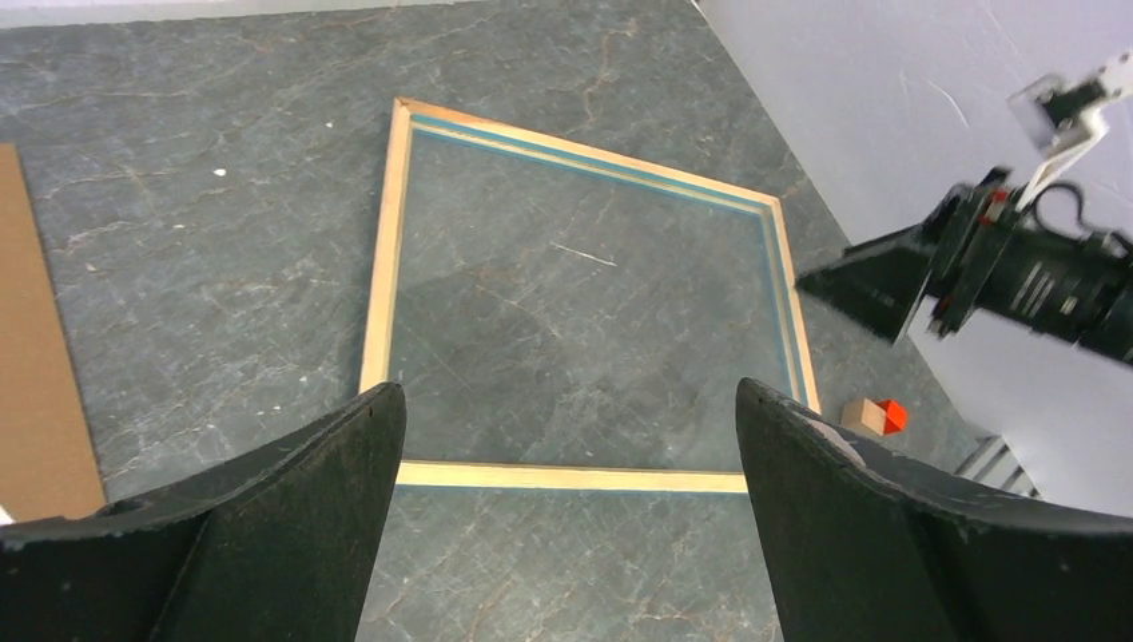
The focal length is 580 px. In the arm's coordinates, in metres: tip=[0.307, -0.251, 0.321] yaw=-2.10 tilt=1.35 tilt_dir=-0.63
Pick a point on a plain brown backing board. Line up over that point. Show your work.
Plain brown backing board: pixel (32, 363)
Spot straight below the gripper: (404, 525)
Offset right in the image ≈ -0.234 m
Offset up in the image ≈ 0.085 m
Image right, in the arm's axes = (cos(yaw), sin(yaw)) = (cos(-2.10), sin(-2.10)) = (-0.505, -0.863)
Image up, in the arm's axes = (-sin(yaw), cos(yaw)) = (0.863, -0.505)
Move = offset right * image right + offset up * image up = -0.234 * (-0.505, -0.863) + 0.085 * (0.863, -0.505) = (0.192, 0.159) m
New position = tip + move = (0.307, -0.251) + (0.192, 0.159) = (0.499, -0.092) m
Length of the move = sqrt(0.192^2 + 0.159^2) = 0.249 m
Lined up already (within 0.02 m)? 0.249 >= 0.02, so no
